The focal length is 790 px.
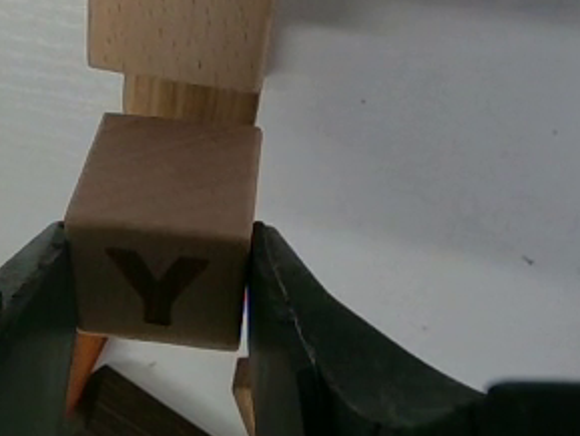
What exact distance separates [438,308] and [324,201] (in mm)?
56

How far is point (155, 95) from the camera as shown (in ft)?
0.499

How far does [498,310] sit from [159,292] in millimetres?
157

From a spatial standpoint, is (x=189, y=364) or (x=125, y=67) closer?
(x=125, y=67)

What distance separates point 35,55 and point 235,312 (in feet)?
0.381

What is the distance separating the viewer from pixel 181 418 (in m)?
0.310

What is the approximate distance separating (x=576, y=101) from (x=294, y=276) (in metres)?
0.129

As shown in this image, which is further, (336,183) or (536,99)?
(336,183)

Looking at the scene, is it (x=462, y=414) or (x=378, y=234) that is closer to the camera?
(x=462, y=414)

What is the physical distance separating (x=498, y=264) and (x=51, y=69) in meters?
0.146

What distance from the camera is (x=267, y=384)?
0.342 feet

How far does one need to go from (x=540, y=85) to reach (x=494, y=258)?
0.198 ft

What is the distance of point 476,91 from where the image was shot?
0.701 feet

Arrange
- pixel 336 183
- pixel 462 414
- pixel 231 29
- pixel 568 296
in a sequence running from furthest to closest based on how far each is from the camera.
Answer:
pixel 568 296, pixel 336 183, pixel 231 29, pixel 462 414

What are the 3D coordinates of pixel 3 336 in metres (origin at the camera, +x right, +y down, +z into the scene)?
(-0.033, 0.014, 0.089)

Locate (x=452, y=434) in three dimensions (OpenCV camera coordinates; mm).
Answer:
(8, 11, 41)

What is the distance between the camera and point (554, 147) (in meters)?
0.223

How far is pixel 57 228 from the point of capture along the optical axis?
13.4 centimetres

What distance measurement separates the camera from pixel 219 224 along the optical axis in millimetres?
130

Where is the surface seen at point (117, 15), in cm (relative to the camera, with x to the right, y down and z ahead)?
(-2.8, -3.3, 12.3)

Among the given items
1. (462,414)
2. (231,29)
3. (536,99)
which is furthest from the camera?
(536,99)

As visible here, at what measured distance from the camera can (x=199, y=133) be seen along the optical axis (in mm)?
144

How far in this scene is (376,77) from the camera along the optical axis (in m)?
0.212
